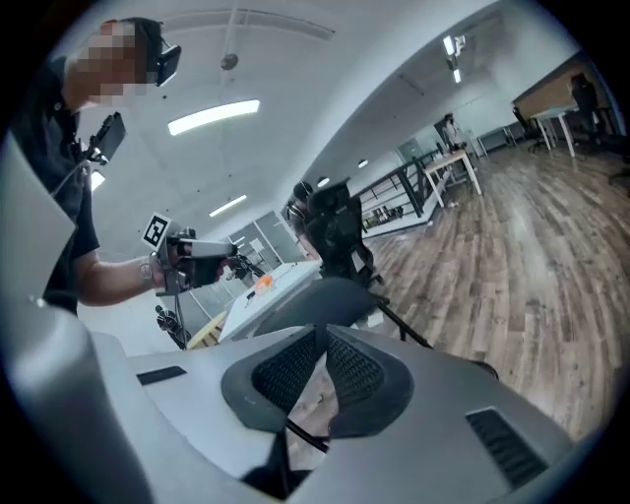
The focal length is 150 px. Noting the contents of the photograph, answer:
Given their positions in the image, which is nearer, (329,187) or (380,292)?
(329,187)

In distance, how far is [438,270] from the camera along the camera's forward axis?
113.0cm

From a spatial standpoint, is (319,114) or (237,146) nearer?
(319,114)

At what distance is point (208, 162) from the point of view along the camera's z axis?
270.7 cm

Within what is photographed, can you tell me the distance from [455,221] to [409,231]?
72.3 centimetres

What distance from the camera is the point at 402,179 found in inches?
80.93

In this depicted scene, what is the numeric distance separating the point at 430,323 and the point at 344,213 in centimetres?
93.7

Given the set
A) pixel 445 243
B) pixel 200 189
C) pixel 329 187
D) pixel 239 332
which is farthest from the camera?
pixel 200 189

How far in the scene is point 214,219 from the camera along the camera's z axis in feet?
14.554

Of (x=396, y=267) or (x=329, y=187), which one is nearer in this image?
(x=329, y=187)

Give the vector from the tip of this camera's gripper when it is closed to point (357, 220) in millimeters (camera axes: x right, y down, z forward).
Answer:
(299, -290, 963)

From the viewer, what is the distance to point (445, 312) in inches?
30.28

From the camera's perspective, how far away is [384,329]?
100.5cm

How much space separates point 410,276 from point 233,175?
4986 millimetres

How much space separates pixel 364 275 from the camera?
1.186 metres

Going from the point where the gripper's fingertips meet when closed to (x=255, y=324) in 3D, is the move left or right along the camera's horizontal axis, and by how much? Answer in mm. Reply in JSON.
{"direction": "left", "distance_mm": 280}

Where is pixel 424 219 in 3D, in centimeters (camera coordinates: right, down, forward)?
(170.8, -54.5, 205.9)

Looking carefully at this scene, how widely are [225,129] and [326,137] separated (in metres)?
2.057

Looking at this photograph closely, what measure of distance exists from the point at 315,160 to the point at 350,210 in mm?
2727

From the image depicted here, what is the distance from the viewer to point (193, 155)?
2.197m

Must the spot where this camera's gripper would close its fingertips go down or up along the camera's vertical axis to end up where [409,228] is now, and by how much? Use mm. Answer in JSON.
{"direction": "up", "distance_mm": 466}

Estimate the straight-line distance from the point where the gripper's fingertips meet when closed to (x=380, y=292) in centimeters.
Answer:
149.2

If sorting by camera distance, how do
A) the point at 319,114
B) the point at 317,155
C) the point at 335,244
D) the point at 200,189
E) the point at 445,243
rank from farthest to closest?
the point at 200,189, the point at 317,155, the point at 319,114, the point at 445,243, the point at 335,244

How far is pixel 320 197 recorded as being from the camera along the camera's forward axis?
813mm

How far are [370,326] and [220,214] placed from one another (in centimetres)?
550.1

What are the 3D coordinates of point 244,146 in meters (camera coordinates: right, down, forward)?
(-1.841, -2.663, 3.006)

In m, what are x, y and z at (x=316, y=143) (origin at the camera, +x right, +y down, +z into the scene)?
(-0.041, -2.244, 2.631)
